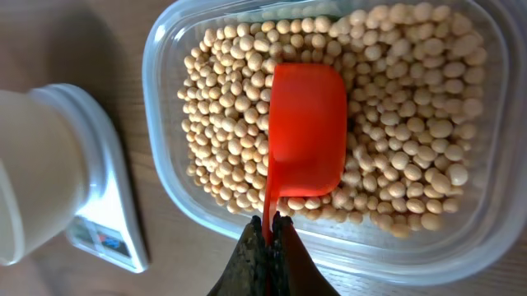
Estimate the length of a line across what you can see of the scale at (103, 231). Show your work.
True size: about 22.2 cm
Edges: (66, 84), (112, 262)
Apparent size = sqrt((112 - 66)^2 + (262 - 84)^2) = 184 px
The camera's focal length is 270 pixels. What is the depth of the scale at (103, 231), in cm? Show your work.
Distance = focal length * true size / apparent size = 270 * 22.2 / 184 = 32.6 cm
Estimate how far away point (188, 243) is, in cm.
27.6
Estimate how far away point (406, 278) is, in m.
0.104
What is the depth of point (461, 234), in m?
0.097
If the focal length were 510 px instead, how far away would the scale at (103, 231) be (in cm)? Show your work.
Distance = focal length * true size / apparent size = 510 * 22.2 / 184 = 61.5 cm
